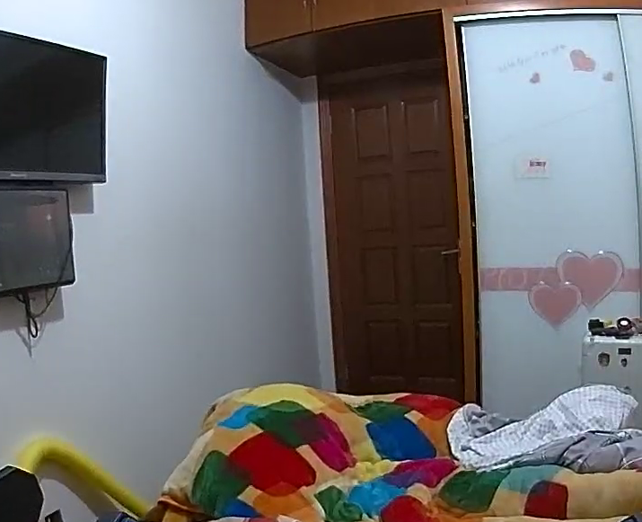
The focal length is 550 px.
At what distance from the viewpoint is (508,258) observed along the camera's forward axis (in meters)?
2.259

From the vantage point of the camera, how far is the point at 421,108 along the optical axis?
299.8cm

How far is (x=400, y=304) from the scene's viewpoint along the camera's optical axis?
10.136ft

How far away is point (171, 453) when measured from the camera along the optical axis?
78.36 inches

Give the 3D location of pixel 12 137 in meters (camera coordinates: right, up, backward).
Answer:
(-0.863, 0.381, -1.366)

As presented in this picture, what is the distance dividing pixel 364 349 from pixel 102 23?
224.9 cm

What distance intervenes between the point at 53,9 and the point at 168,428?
157.1 centimetres

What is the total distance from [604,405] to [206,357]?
1.618 metres

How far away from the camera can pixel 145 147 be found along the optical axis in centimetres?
200.9

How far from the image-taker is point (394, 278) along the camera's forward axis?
3.098 metres

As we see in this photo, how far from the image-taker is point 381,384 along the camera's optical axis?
3.168m

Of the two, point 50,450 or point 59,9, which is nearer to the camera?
point 50,450

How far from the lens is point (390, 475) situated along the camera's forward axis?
3.585ft

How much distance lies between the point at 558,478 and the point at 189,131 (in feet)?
6.368

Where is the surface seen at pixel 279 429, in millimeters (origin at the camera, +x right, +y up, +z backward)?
(-90, -348, -1125)

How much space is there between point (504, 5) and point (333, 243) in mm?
1652

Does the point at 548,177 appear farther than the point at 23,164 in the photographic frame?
Yes

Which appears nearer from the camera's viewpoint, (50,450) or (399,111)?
(50,450)

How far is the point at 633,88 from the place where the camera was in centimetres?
198.2

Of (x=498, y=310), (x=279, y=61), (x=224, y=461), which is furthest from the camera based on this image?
(x=279, y=61)

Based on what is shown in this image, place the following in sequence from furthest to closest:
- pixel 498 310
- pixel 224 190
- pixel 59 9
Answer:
1. pixel 224 190
2. pixel 498 310
3. pixel 59 9

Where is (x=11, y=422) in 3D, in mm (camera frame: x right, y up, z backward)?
(-890, -411, -1351)

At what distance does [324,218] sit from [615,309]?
173.5 cm
